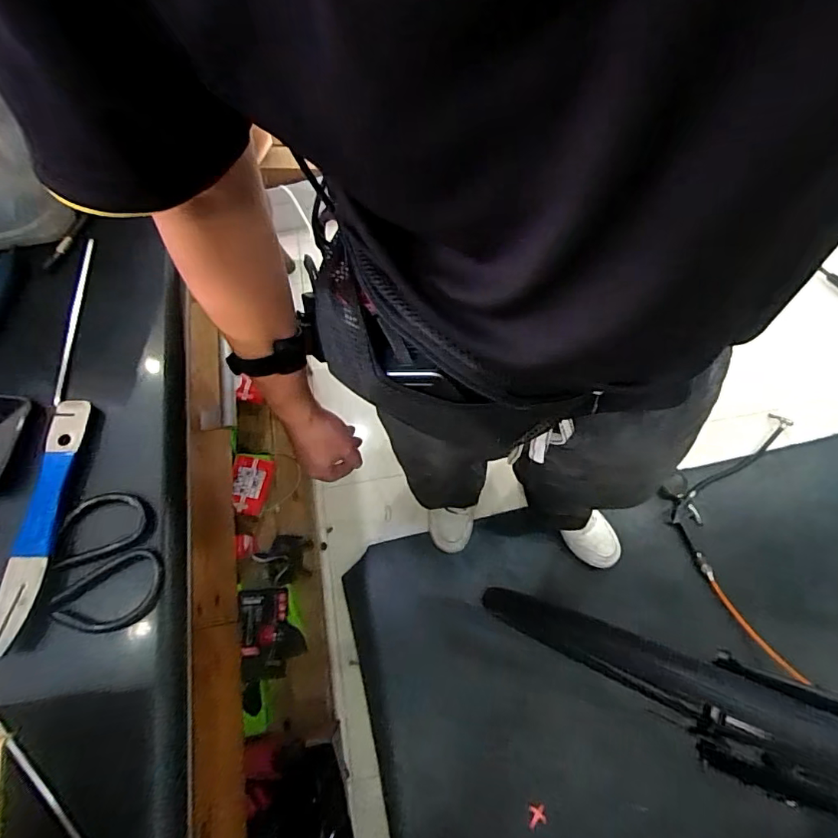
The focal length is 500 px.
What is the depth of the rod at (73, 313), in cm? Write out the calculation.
Edges: (90, 238), (56, 408)
Real span ≈ 14.7 cm
Apparent span = √((90 − 56)² + (408 − 238)²) = 173 px
Depth = focal length × real span ÷ apparent span = 500 × 14.7 ÷ 173 = 42.5 cm
